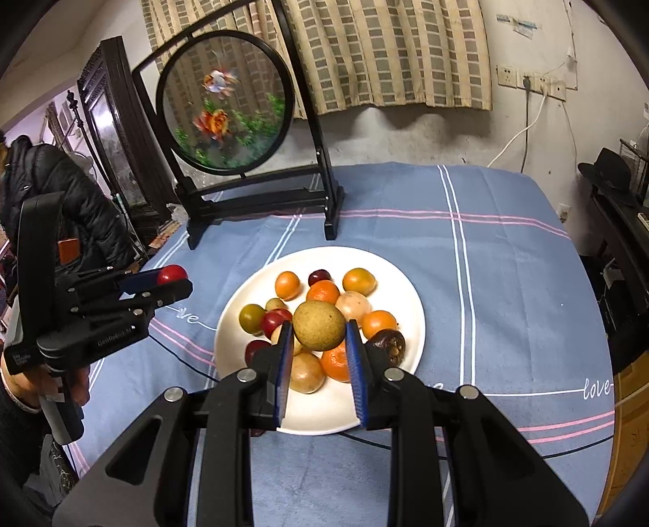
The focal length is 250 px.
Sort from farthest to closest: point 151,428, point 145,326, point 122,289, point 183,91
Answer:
point 183,91
point 122,289
point 145,326
point 151,428

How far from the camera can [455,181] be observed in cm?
43.7

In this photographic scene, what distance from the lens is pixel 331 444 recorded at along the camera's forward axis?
203 mm

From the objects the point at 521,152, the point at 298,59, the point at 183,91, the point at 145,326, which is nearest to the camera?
the point at 145,326

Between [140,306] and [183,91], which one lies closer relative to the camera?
[140,306]

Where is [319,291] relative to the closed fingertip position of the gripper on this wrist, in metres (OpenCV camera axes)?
(-0.004, -0.004, 0.174)

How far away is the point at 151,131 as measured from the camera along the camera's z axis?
115.0 centimetres

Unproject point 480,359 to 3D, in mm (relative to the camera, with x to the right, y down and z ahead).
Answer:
(173, 103, 216)

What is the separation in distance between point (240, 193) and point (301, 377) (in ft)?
1.857

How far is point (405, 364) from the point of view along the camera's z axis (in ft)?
0.744

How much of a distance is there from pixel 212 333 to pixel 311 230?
25.6 cm

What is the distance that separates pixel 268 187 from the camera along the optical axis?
0.618 meters

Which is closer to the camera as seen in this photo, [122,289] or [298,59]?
[122,289]

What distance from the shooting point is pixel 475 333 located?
0.237m

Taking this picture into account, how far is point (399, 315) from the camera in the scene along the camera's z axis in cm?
27.8

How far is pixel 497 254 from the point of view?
29.5 cm

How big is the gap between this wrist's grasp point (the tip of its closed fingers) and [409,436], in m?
0.083

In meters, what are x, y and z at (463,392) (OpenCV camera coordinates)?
(0.044, 0.040, 0.061)

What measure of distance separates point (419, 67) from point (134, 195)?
72.23 inches

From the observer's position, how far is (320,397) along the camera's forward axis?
0.241 metres

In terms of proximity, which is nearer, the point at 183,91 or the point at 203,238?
the point at 183,91

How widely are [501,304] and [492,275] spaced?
0.047m

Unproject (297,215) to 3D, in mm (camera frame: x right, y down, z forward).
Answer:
(-49, -102, 512)

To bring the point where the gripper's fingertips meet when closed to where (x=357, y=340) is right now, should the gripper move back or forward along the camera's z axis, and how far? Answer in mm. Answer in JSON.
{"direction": "back", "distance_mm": 28}

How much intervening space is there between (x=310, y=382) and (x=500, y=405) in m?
0.203

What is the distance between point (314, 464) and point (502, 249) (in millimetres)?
370

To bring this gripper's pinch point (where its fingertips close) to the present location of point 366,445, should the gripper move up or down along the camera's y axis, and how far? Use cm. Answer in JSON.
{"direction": "down", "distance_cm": 14.0}
